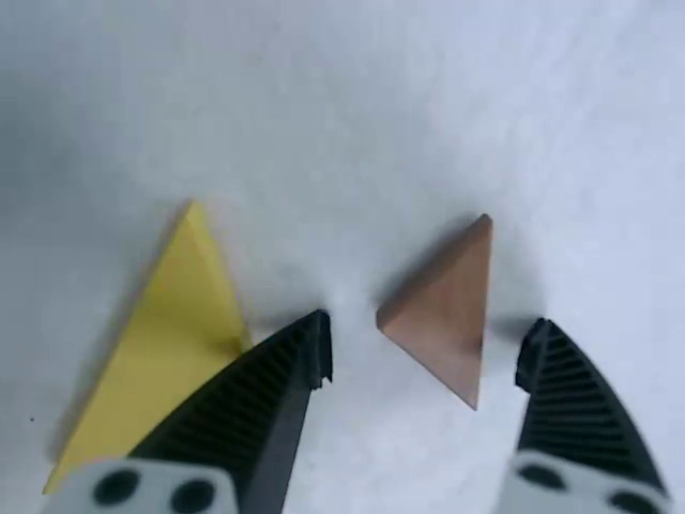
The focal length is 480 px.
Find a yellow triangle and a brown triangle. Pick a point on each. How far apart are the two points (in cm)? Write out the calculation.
Yellow triangle: at (184, 332), depth ≈ 11.1 cm
Brown triangle: at (434, 316), depth ≈ 10.9 cm
Offset in the image plane ≈ 5.7 cm
Depth offset = 11.1 - 10.9 = 0.2 cm
Total distance = √(offset in the image plane² + depth offset²) = √(5.7² + 0.2²) = 5.7 cm
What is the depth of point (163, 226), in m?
0.104
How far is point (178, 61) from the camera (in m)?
0.093
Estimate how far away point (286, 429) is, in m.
0.097
